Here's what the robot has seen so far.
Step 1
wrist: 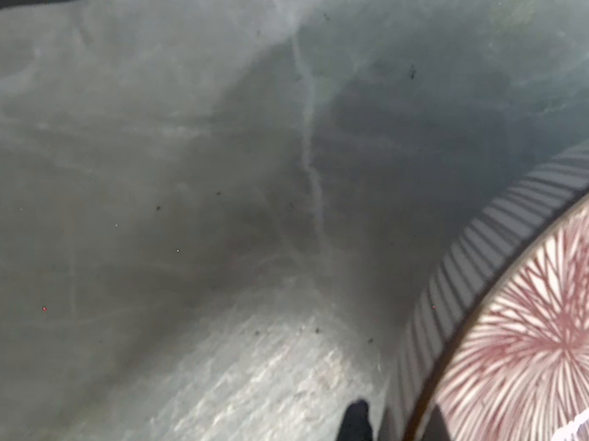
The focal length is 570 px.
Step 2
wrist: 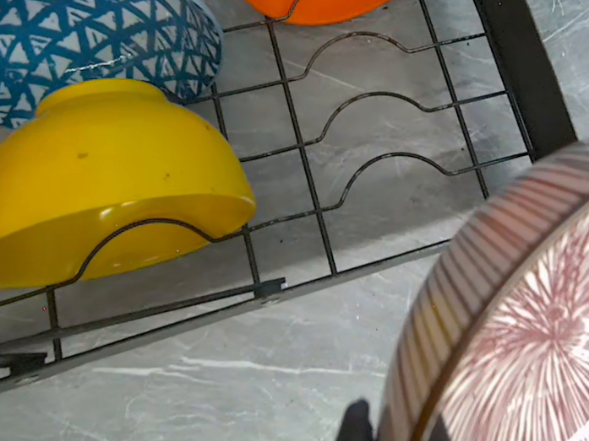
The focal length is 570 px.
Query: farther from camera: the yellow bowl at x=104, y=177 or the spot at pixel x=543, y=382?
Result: The yellow bowl at x=104, y=177.
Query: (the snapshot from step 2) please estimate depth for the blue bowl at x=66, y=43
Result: 23.7 cm.
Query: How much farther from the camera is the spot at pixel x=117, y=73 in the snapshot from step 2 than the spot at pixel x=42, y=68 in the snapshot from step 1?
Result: 12.6 cm.
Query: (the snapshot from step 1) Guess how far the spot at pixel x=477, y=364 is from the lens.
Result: 12.3 cm.
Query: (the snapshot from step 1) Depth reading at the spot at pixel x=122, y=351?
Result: 13.8 cm.
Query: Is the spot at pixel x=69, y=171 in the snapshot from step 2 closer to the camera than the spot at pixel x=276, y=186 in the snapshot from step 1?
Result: No.
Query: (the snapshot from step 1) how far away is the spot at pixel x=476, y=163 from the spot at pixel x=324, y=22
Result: 4.8 cm.
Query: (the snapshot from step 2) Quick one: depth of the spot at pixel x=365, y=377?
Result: 30.6 cm.
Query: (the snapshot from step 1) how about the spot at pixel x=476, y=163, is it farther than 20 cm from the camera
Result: No.
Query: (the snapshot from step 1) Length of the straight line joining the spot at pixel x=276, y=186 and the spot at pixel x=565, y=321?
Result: 7.1 cm.
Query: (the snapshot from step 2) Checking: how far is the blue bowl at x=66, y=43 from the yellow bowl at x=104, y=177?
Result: 6.6 cm.
